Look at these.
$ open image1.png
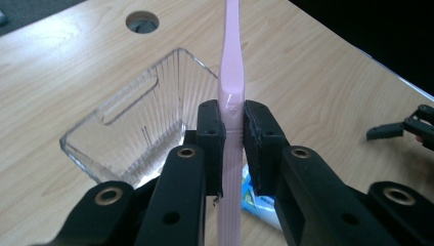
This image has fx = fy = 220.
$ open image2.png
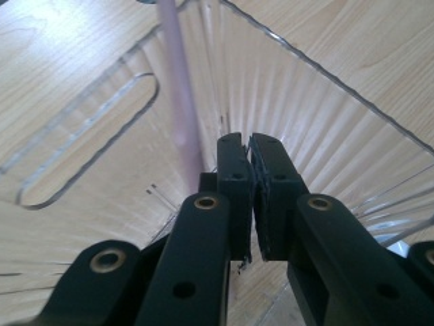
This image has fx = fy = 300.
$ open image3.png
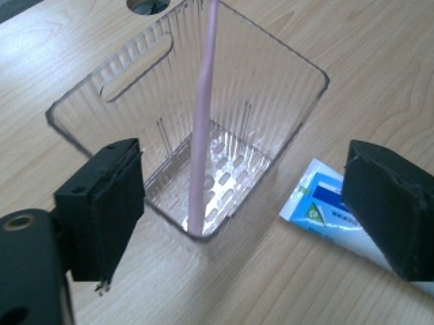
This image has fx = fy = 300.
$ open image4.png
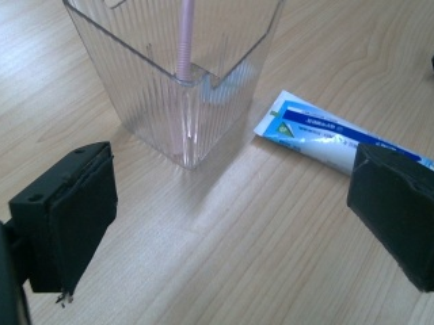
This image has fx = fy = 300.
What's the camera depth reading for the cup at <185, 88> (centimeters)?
14.6
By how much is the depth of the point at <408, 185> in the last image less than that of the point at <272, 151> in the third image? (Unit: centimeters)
15.9
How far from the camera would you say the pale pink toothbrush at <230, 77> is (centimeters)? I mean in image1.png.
9.7
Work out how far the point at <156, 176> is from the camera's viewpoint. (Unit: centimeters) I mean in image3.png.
23.8
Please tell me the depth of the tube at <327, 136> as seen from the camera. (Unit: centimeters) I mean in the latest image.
23.7
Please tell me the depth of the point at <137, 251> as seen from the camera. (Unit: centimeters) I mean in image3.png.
21.4
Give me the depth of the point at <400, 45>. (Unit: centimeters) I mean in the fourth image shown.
33.2
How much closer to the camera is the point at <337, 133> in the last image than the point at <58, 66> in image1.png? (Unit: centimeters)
4.3
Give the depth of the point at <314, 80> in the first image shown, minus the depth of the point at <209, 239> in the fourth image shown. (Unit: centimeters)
12.6
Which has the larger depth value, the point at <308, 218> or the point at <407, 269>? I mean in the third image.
point at <308, 218>
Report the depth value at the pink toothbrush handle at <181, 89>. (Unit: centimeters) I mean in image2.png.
21.4
